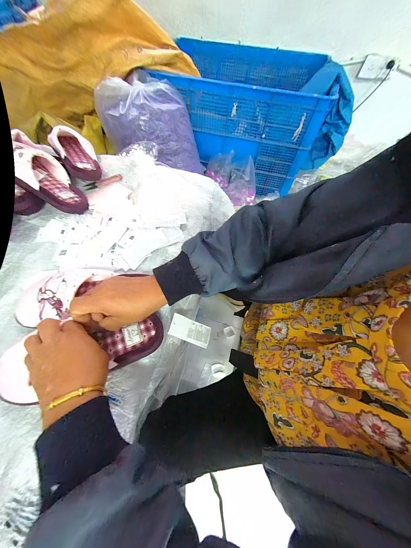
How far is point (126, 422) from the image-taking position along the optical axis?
11.24 inches

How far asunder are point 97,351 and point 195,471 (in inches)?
10.76

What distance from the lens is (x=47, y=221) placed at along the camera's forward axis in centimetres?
45.1

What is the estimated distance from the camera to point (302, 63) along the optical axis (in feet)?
3.44

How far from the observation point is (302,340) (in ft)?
0.72

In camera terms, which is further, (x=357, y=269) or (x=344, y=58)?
(x=344, y=58)

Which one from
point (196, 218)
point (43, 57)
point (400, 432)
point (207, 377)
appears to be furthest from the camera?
point (43, 57)

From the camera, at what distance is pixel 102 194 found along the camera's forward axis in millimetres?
495

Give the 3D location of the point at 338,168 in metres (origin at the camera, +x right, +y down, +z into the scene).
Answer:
(0.988, -0.783, 1.420)

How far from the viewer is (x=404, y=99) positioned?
1.15 meters

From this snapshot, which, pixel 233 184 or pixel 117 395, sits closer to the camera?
pixel 117 395

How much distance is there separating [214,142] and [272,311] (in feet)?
3.65

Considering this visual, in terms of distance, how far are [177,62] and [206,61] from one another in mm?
342

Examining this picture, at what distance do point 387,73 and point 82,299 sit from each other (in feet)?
6.15

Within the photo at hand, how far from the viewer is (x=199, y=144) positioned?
109.3cm

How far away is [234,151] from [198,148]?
0.708 ft

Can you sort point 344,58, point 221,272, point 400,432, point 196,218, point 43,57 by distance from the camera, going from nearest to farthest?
point 400,432, point 221,272, point 196,218, point 43,57, point 344,58

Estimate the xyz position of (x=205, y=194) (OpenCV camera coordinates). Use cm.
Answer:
(-0.1, -21.8, 52.3)

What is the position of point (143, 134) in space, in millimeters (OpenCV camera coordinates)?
(-267, -606, 828)

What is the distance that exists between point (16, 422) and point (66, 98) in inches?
50.33

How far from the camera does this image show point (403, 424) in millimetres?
113

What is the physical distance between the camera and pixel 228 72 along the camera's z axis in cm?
101.8

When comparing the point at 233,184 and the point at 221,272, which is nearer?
the point at 221,272
